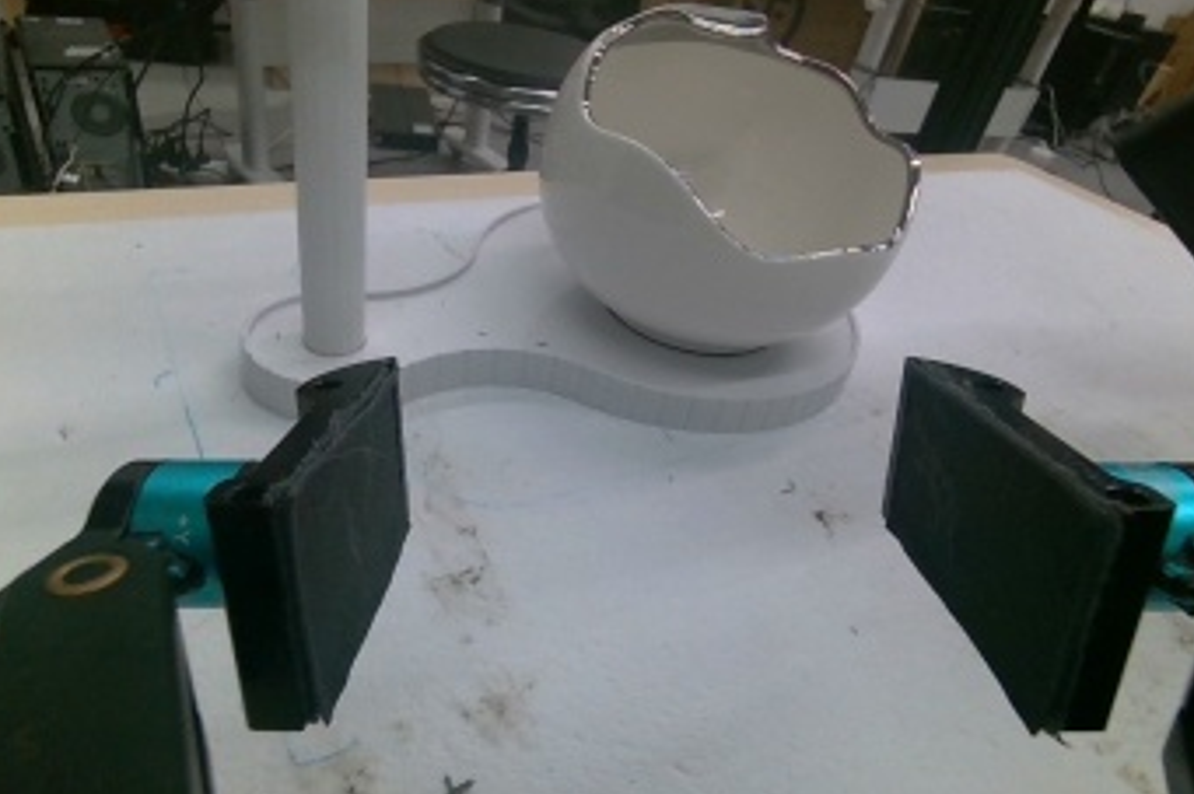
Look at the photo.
**Question:** Test: the white bowl width greater than 59mm?
**Answer:** Yes.

**Question:** Now determine: the white post or the white bowl, which is farther from the camera? Tell me briefly.
**Answer:** My answer is the white bowl.

